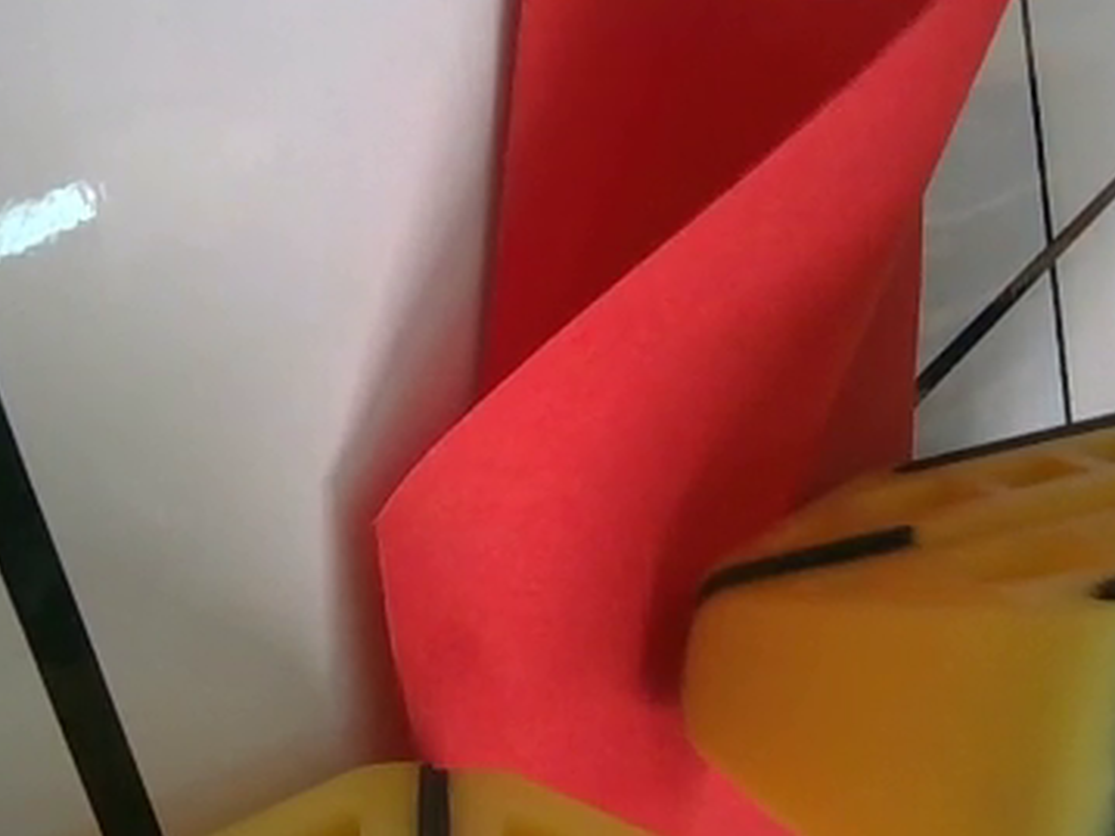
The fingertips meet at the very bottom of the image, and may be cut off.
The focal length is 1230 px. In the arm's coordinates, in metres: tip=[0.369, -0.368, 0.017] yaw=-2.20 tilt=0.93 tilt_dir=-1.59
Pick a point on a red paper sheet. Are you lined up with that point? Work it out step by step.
Red paper sheet: at (722, 135)
Spot straight below the gripper: (371, 811)
Error right in the image ~ 0.044 m
Error up in the image ~ 0.060 m
Image right, in the arm's axes = (cos(yaw), sin(yaw)) = (cos(-2.20), sin(-2.20)) = (-0.589, -0.808)
Image up, in the arm's axes = (-sin(yaw), cos(yaw)) = (0.808, -0.589)
Move = error right * image right + error up * image up = 0.044 * (-0.589, -0.808) + 0.060 * (0.808, -0.589) = (0.023, -0.071) m
Goal = tip + move = (0.369, -0.368) + (0.023, -0.071) = (0.392, -0.439) m
Distance to move = sqrt(0.023**2 + (-0.071)**2) = 0.075 m
Lined up (within 0.02 m)? 0.075 >= 0.02, so no
